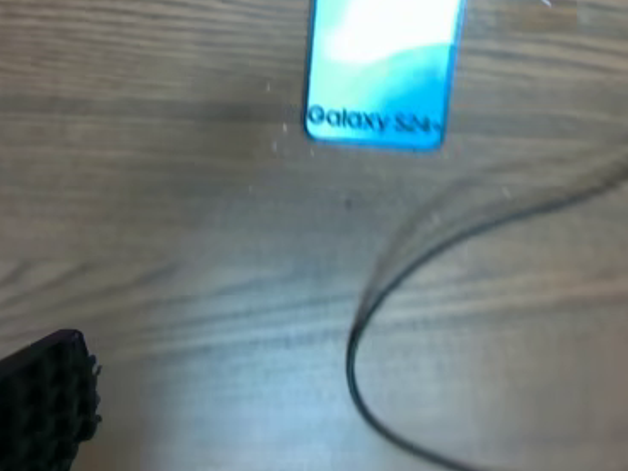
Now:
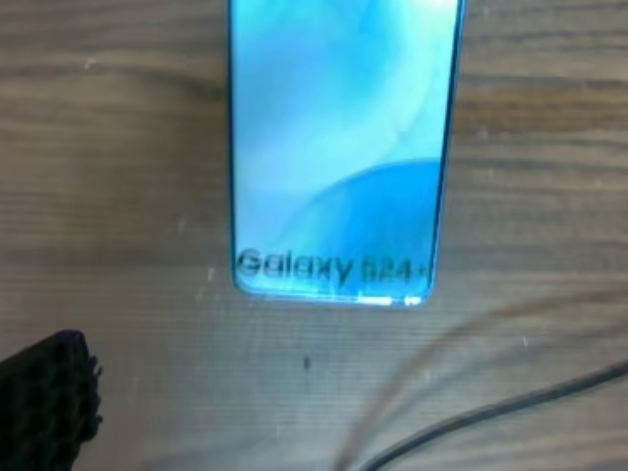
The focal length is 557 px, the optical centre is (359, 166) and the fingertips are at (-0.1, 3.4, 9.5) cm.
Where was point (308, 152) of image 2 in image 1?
[366, 34]
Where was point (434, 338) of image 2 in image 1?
[441, 185]
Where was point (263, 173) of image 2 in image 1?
[334, 47]
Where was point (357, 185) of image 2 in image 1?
[398, 60]
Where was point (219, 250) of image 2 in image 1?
[292, 109]
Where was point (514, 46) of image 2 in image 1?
out of view
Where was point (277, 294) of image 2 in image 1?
[334, 140]
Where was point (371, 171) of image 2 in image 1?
[408, 50]
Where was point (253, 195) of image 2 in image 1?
[325, 65]
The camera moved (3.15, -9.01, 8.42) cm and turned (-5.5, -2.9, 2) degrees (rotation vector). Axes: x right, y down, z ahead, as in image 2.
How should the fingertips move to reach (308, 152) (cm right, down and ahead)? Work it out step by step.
In image 1: (366, 34)
Lens distortion: small
Corrected for the turn = (366, 34) rotated by (5.5, 2.9, -2) degrees = (389, -25)
Parallax in y = -25 - 152 = -177 px
Pixels from centre = -25 - 166 = -191 px
Depth = (focal length * move down - pixels from centre * move ahead) / parallax = (557 * (-9.01) - (-191) * 8.42) / (-177) = (-5018.57 - (-1608.22)) / (-177) = -3410.35 / (-177) = 19.3 cm
Right of the camera = (x - centre x) * depth / focal length = (308 - 359) * 19.3 / 557 = -1.8 cm
Down from the camera = (y - centre y) * depth / focal length = (152 - 166) * 19.3 / 557 = -0.5 cm
Offset = (right, down, depth) - fingertips = (-1.8, -0.5, 19.3) - (-0.1, 3.4, 9.5) = (-1.7, -3.9, 9.8) cm
Would the fingertips close on that exact spot? no
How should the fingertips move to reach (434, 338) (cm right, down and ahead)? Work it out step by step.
In image 1: (441, 185)
Lens distortion: small
Corrected for the turn = (441, 185) rotated by (5.5, 2.9, -2) degrees = (470, 128)
Parallax in y = 128 - 338 = -210 px
Pixels from centre = 128 - 166 = -38 px
Depth = (focal length * move down - pixels from centre * move ahead) / parallax = (557 * (-9.01) - (-38) * 8.42) / (-210) = (-5018.57 - (-319.96)) / (-210) = -4698.61 / (-210) = 22.4 cm
Right of the camera = (x - centre x) * depth / focal length = (434 - 359) * 22.4 / 557 = 3.0 cm
Down from the camera = (y - centre y) * depth / focal length = (338 - 166) * 22.4 / 557 = 6.9 cm
Offset = (right, down, depth) - fingertips = (3.0, 6.9, 22.4) - (-0.1, 3.4, 9.5) = (3.1, 3.5, 12.9) cm
Would the fingertips close on that exact spot? no
